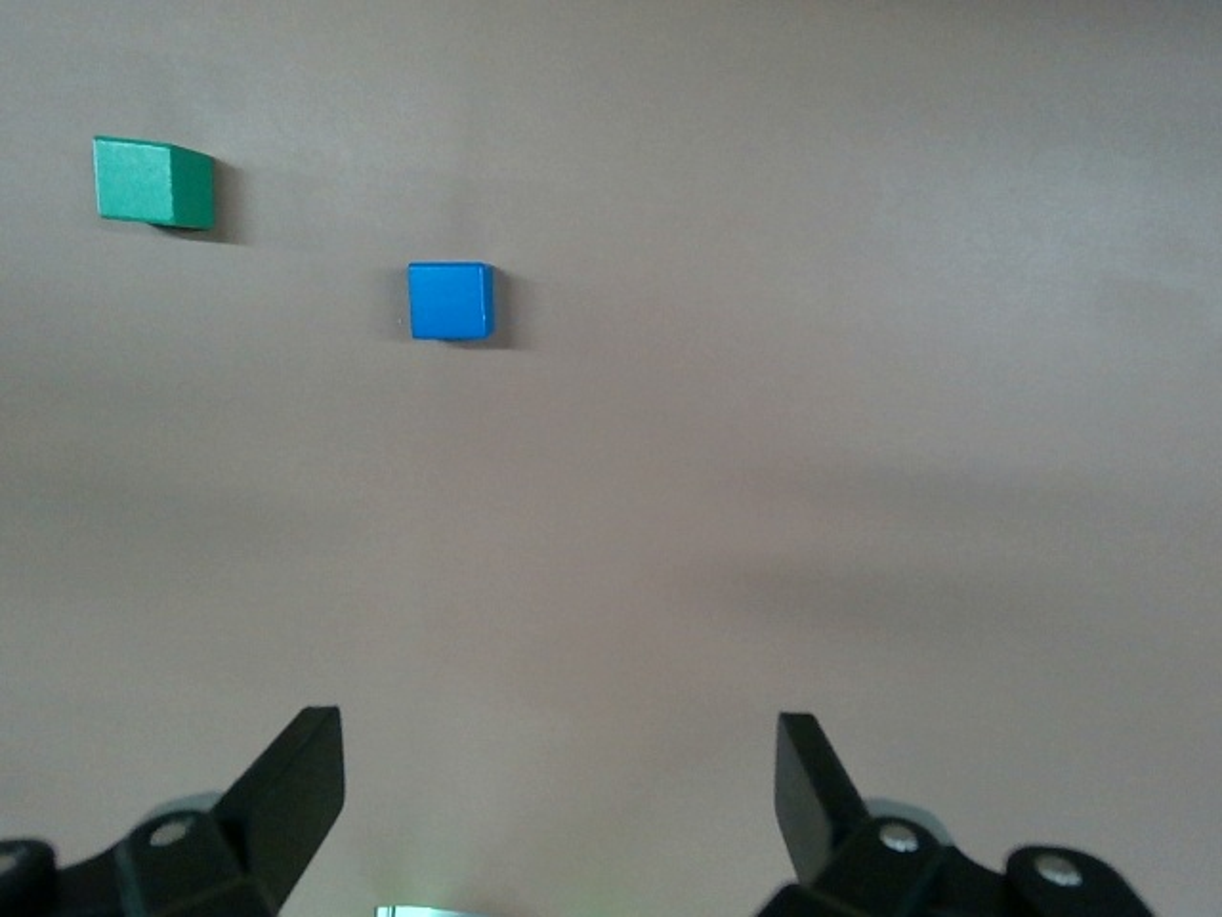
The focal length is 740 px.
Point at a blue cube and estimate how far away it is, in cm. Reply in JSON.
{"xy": [451, 304], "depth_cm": 49.2}
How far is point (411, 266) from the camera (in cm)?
48.7
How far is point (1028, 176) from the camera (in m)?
0.515
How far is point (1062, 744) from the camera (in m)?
0.625
